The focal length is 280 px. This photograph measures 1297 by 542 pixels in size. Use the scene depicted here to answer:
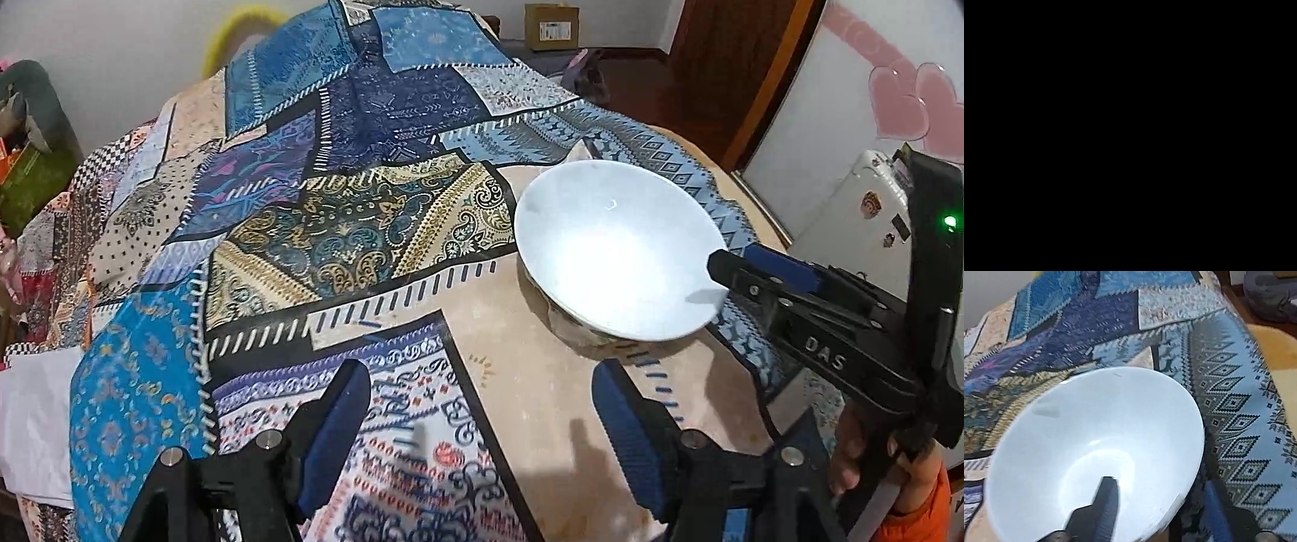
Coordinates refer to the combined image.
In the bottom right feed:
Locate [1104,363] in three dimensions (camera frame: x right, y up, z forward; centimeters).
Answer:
(-3.3, 5.4, 34.8)

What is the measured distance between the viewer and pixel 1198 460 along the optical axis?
0.128 m

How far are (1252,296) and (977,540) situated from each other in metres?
1.347

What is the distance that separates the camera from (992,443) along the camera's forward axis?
0.251m

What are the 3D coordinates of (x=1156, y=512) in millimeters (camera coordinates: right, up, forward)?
(13, -59, 148)

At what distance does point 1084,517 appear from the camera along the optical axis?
0.088m

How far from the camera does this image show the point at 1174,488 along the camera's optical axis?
14.5 centimetres

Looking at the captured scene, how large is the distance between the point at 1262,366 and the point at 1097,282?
0.465 meters

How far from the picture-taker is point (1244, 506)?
131mm

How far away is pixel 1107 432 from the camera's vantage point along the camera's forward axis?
0.204m

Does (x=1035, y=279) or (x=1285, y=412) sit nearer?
(x=1285, y=412)

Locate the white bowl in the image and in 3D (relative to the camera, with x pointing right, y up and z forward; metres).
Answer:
(1096, 463), at (-0.025, -0.040, 0.196)

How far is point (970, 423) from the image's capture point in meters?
0.276

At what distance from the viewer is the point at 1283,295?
103.1 centimetres

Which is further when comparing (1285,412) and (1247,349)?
(1247,349)

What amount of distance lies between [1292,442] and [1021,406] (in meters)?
0.228

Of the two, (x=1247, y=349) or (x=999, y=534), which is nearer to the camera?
(x=999, y=534)
